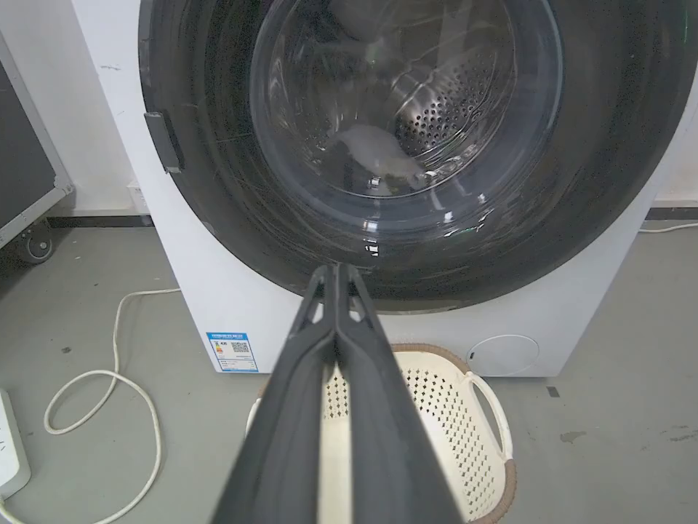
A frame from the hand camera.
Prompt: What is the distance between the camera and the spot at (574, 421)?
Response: 58.5 cm

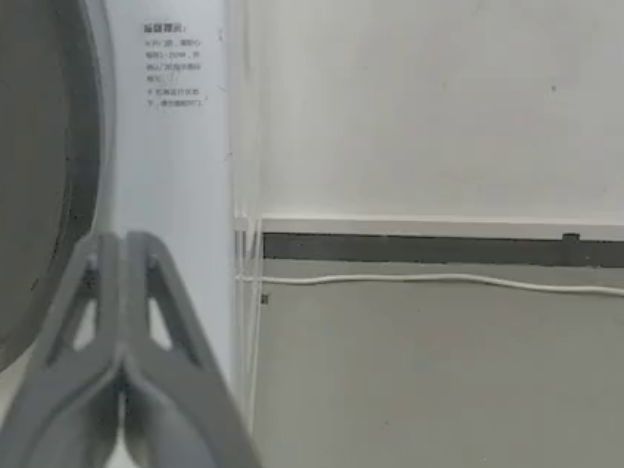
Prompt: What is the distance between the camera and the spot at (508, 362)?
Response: 91.1 cm

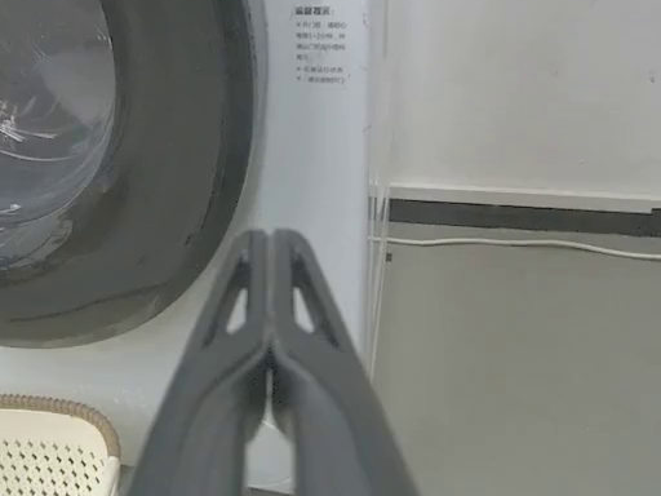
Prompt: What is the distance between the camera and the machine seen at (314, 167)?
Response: 40.8 cm

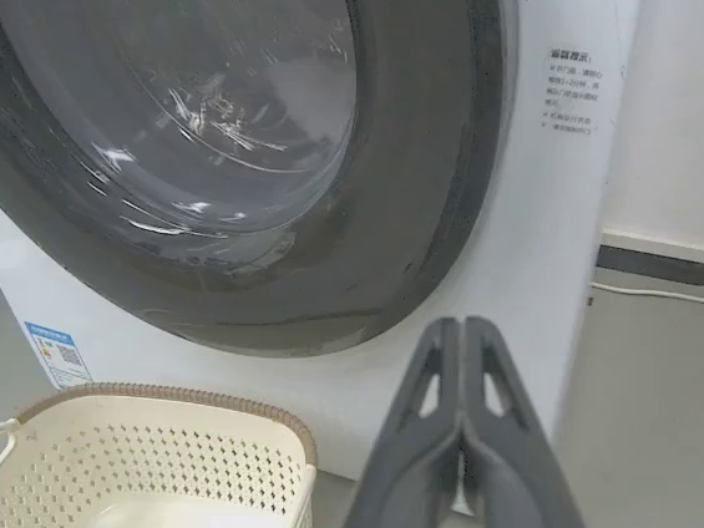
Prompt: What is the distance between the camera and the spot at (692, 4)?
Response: 71.5 cm

